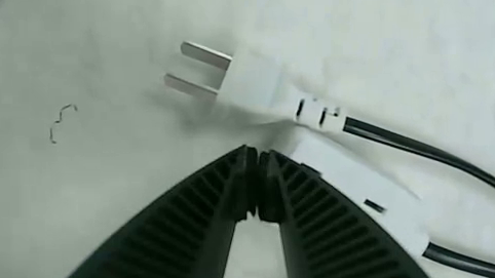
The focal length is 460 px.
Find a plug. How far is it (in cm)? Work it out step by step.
Position in the image: (258, 88)
Edge pixels: (248, 118), (268, 57)
Size in the image = √((268 - 248)² + (118 - 57)²) = 64 px
True size ≈ 1.9 cm
Depth = focal length · true size / size in the image = 460 · 1.9 / 64 = 13.7 cm
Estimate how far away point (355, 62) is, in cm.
15.3
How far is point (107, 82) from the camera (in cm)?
15.0
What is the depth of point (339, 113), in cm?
14.3
